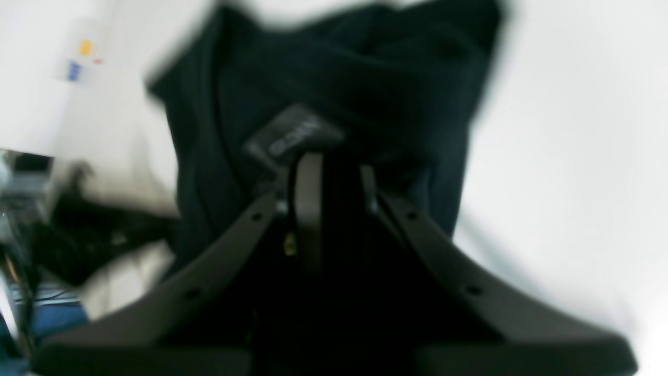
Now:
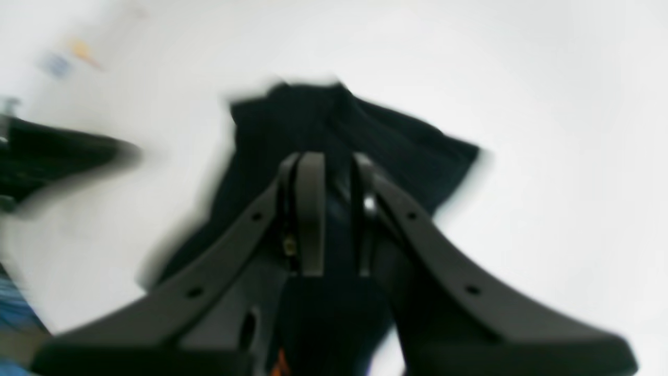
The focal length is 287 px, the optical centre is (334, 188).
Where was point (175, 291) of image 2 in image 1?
on the gripper
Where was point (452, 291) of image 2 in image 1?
on the gripper
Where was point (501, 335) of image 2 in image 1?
on the gripper
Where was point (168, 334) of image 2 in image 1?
on the gripper
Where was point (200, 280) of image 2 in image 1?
on the gripper
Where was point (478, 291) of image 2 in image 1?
on the gripper
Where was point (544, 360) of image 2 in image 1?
on the gripper
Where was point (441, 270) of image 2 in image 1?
on the gripper
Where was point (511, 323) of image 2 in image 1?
on the gripper
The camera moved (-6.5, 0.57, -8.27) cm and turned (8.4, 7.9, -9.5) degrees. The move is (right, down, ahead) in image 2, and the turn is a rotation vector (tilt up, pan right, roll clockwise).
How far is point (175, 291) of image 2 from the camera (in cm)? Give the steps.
Same point in image 1: it moves with the camera, so can't triangulate
Depth by eye ≈ 5.8 cm
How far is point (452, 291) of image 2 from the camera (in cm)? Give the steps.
Same point in image 1: it moves with the camera, so can't triangulate
Depth by eye ≈ 5.7 cm
